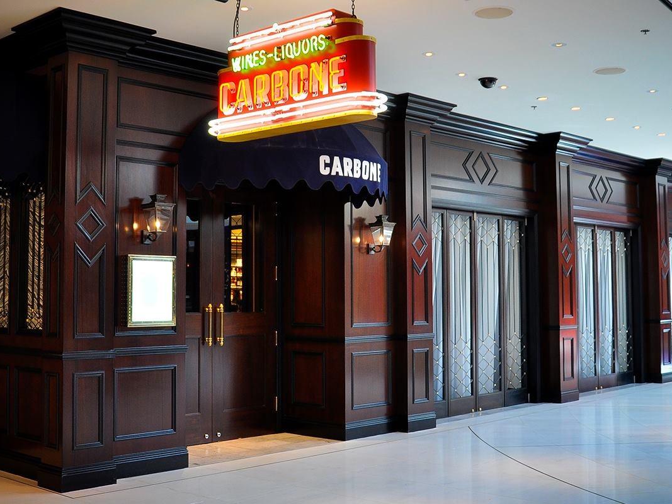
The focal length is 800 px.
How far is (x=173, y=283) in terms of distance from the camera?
682cm

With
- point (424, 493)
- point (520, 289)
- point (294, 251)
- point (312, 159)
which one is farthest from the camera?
point (520, 289)

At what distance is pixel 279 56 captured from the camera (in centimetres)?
499

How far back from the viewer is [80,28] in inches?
240

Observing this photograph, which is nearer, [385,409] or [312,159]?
[312,159]

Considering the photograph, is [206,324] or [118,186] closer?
[118,186]

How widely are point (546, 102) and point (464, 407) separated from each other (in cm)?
381

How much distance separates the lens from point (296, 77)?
4905 millimetres

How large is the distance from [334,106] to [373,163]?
2986 mm

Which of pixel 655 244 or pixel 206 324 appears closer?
pixel 206 324

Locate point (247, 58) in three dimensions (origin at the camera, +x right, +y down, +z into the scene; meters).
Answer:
(-0.57, -1.25, 5.18)

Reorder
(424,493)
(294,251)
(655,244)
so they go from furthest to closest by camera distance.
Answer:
(655,244), (294,251), (424,493)

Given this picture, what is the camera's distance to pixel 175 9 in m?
6.02

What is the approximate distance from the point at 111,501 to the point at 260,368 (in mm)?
2833

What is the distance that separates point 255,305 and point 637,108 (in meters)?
5.12

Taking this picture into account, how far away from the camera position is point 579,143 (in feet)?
37.4

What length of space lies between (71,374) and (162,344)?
0.89m

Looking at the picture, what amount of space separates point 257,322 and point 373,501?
3018 mm

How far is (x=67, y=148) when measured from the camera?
20.1 feet

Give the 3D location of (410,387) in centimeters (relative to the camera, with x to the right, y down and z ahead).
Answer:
(81, 147, 872)

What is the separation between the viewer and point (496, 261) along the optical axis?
10.7m

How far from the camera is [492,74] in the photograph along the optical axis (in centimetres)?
802

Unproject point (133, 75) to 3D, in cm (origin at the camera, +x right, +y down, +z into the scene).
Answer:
(-170, -149, 670)
